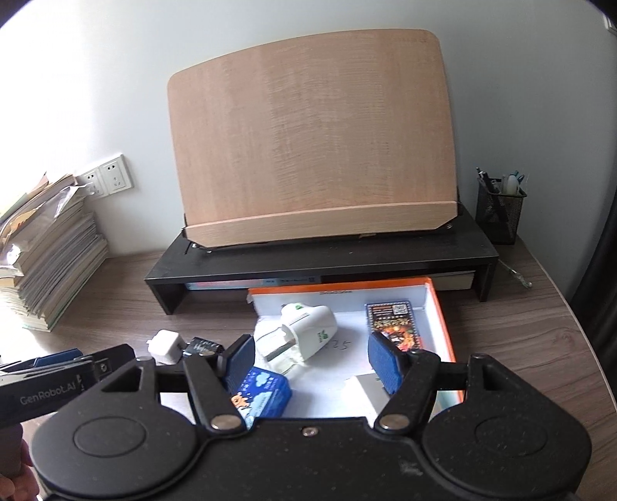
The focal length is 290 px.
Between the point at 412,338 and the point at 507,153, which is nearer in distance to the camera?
the point at 412,338

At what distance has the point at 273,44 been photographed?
0.288 m

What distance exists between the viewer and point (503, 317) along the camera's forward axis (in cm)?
30.9

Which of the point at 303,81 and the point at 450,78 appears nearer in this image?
the point at 303,81

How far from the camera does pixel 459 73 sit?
0.337 metres

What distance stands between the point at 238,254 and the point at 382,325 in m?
0.213

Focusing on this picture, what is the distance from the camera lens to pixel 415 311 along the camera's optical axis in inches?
13.37

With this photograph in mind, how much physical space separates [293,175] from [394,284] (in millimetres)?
186

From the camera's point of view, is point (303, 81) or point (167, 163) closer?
point (303, 81)

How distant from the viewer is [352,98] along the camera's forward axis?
1.007 feet

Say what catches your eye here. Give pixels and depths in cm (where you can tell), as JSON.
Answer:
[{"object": "tilted wooden book stand", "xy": [312, 139], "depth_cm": 33.5}, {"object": "dark printed card pack", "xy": [395, 326], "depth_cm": 31.1}, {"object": "small white block", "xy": [366, 385], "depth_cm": 20.0}, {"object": "mesh pen cup", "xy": [499, 210]}, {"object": "white plug adapter", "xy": [309, 328], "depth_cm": 29.7}, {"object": "cartoon bear", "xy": [240, 400]}]

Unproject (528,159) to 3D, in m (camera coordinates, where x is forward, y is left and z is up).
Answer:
(0.396, -0.412, 0.210)

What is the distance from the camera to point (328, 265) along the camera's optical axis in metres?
0.335

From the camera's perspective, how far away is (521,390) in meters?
0.058

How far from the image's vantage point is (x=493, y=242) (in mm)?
429

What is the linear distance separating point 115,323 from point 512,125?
2.603ft

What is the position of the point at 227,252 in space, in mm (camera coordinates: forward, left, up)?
(396, 117, 25)

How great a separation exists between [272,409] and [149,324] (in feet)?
0.937
